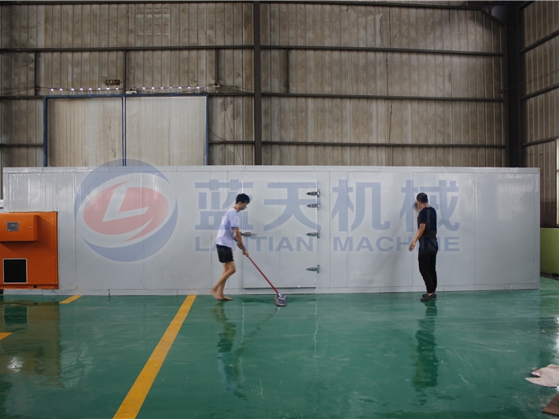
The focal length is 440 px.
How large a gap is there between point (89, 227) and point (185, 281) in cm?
213

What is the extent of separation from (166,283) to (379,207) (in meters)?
4.39

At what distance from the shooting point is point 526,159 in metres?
14.5

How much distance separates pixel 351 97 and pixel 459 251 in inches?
285

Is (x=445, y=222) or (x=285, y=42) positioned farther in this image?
(x=285, y=42)

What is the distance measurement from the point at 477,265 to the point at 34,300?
28.2 ft

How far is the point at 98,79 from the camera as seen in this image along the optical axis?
13958 millimetres

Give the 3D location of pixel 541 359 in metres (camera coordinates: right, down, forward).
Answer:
(2.82, 1.62, 4.85)

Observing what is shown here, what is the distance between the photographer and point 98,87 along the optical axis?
1394 centimetres

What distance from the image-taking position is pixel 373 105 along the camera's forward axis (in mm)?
14596

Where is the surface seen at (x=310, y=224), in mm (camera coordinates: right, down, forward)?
(589, 288, 8554)

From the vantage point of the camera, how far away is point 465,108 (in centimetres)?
1499

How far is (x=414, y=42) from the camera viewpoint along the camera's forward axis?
14686mm

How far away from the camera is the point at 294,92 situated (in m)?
14.3

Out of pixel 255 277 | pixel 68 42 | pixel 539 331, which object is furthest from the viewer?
pixel 68 42

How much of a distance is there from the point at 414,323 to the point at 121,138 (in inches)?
433

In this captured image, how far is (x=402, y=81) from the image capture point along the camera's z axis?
14681 mm

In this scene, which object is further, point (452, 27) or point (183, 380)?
point (452, 27)

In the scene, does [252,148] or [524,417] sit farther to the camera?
[252,148]

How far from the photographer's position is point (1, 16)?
13.8 metres

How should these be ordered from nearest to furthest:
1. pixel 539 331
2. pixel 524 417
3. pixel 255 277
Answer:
1. pixel 524 417
2. pixel 539 331
3. pixel 255 277

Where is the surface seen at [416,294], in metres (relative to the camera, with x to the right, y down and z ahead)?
(2.66, 1.65, 8.68)

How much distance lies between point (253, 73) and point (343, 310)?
9.33m
